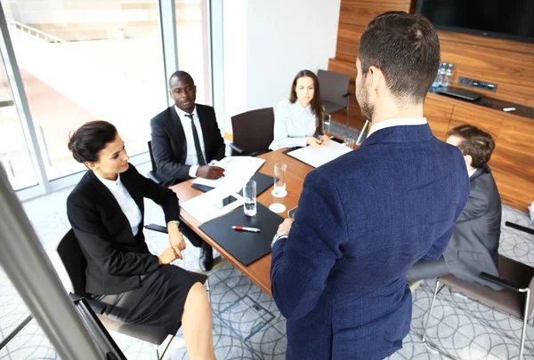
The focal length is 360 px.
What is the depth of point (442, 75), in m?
4.402
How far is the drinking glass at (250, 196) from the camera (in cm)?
193.7
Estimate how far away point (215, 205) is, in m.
2.047
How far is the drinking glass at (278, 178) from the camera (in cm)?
214.0
